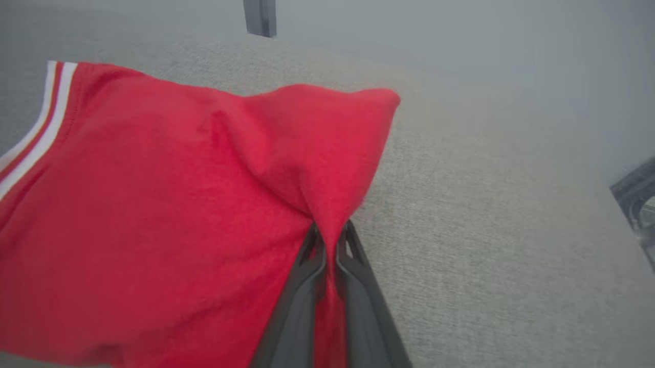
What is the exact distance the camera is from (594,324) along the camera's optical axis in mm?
150

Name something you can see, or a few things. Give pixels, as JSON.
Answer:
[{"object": "red cloth", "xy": [204, 214]}]

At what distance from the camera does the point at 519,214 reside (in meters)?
0.192

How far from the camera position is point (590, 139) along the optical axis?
57.2 cm

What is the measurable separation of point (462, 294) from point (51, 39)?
46.6 cm

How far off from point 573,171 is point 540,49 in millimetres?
395

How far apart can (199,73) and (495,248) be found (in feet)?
0.958

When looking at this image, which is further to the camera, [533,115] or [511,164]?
[533,115]

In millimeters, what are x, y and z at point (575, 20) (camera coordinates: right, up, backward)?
(445, 331, -420)

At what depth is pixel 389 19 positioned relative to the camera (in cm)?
50.5

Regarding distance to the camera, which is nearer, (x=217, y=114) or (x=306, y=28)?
(x=217, y=114)

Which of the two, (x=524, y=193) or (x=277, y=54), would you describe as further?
(x=277, y=54)

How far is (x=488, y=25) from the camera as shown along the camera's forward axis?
1.535 ft

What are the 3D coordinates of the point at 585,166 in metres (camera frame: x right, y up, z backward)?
(0.267, 0.039, -0.251)

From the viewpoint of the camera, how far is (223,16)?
1.878 feet

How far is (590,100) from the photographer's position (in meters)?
0.511

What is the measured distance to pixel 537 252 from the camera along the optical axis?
174mm

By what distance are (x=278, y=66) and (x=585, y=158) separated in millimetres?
347
